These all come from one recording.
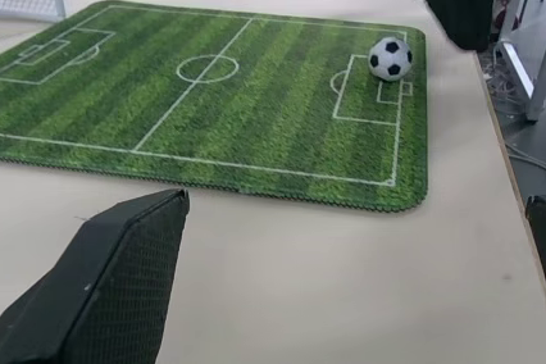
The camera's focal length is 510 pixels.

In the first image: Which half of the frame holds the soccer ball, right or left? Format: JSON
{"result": "right"}
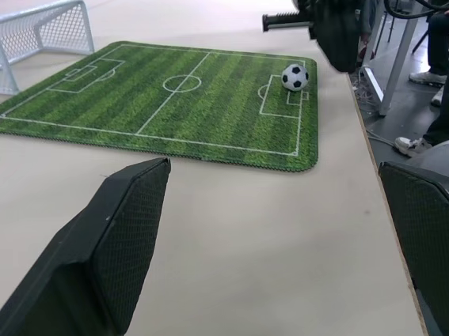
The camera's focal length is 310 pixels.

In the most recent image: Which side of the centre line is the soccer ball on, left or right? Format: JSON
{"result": "right"}
